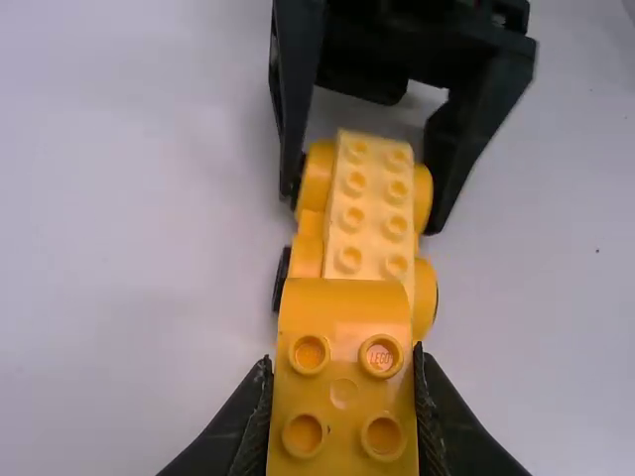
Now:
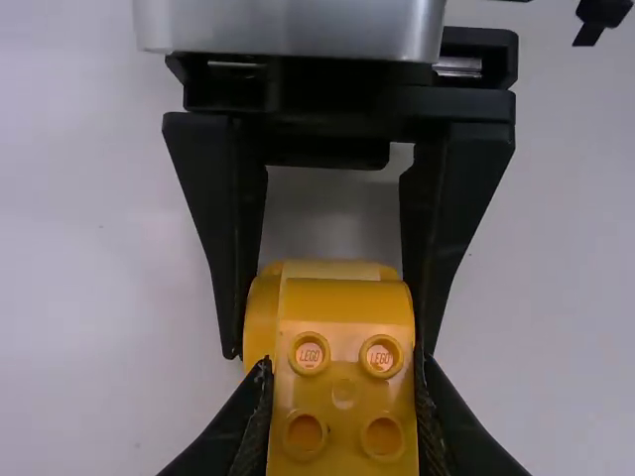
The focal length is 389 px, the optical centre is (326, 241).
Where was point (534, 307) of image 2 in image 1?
[511, 236]
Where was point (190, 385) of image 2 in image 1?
[237, 269]
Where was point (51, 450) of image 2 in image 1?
[109, 312]
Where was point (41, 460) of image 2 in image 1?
[100, 319]
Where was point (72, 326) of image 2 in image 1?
[125, 214]
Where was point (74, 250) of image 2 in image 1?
[125, 153]
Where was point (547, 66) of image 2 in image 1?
hidden
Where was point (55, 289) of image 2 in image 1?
[107, 182]
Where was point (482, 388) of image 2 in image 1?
[475, 289]
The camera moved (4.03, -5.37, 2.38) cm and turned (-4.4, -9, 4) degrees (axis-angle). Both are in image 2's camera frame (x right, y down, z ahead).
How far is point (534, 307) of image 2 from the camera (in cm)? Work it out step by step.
Same point in image 1: (511, 236)
Lens distortion: small
Corrected for the turn = (511, 236) rotated by (4.4, 9, -4) degrees = (592, 188)
Shift in y = 188 − 307 = -119 px
Pixels from centre = 188 − 241 = -53 px
Depth = (focal length × move down − pixels from centre × move ahead) / shift = (389 × (-5.37) − (-53) × 2.38) / (-119) = (-2088.93 − (-126.14)) / (-119) = -1962.79 / (-119) = 16.5 cm
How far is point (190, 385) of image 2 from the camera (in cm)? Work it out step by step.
Same point in image 1: (237, 269)
Lens distortion: small
Corrected for the turn = (237, 269) rotated by (4.4, 9, -4) degrees = (301, 243)
Shift in y = 243 − 385 = -142 px
Pixels from centre = 243 − 241 = 2 px
Depth = (focal length × move down − pixels from centre × move ahead) / shift = (389 × (-5.37) − 2 × 2.38) / (-142) = (-2088.93 − 4.76) / (-142) = -2093.69 / (-142) = 14.7 cm
